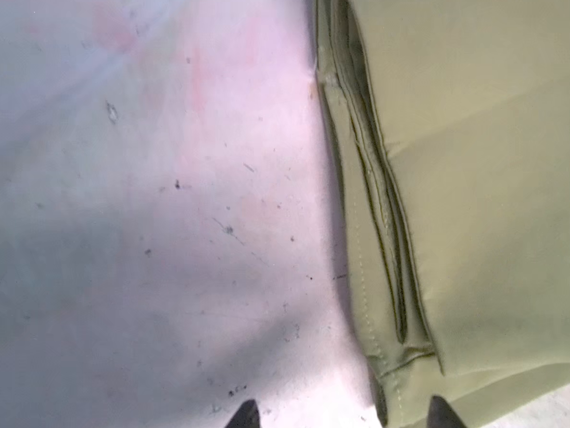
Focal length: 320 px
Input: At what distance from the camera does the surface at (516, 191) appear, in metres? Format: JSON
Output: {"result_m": 0.122}
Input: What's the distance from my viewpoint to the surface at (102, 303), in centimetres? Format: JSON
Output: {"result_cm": 13.7}
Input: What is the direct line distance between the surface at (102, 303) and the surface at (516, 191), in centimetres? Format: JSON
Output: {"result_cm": 17.1}
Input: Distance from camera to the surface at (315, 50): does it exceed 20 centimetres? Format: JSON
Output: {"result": false}
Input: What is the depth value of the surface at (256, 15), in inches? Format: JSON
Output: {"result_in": 6.2}
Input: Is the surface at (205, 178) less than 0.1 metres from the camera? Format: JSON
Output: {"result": false}
